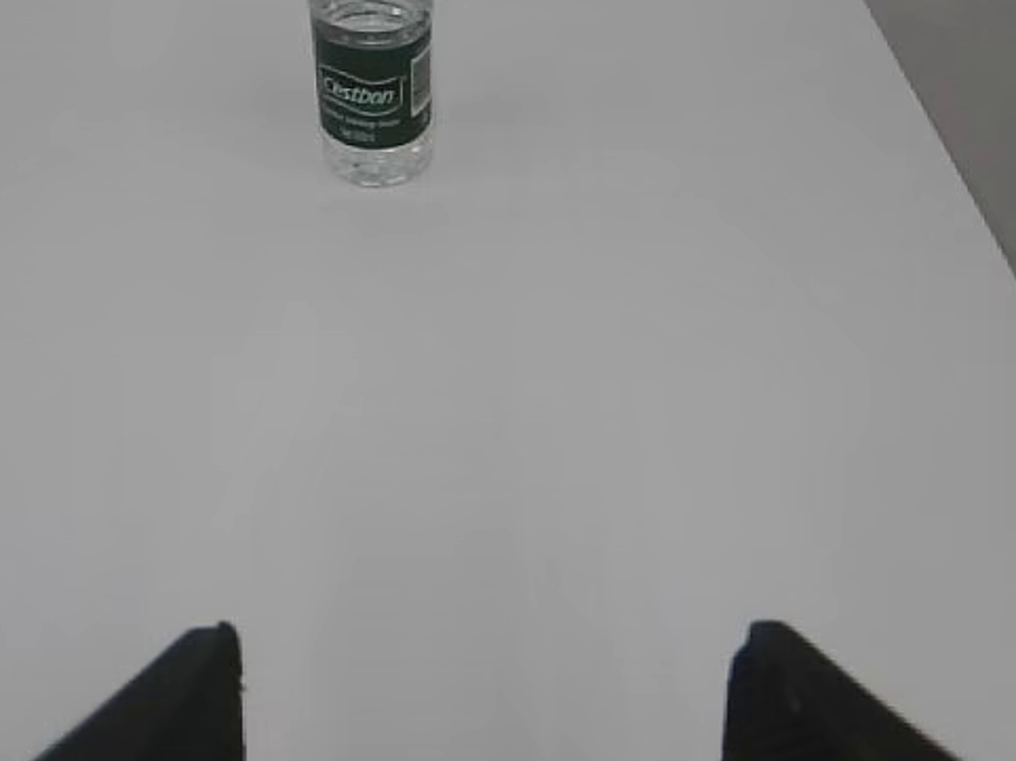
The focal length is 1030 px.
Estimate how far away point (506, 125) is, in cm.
57.9
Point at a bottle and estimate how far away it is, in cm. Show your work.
Position in the image: (372, 17)
Endpoints: (317, 81), (428, 81)
Size in the image = 428 − 317 = 111 px
True size ≈ 5.4 cm
Distance from the camera = focal length × true size / size in the image = 1030 × 5.4 / 111 = 50.1 cm
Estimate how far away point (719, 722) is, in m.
0.36
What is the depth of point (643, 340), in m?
0.48
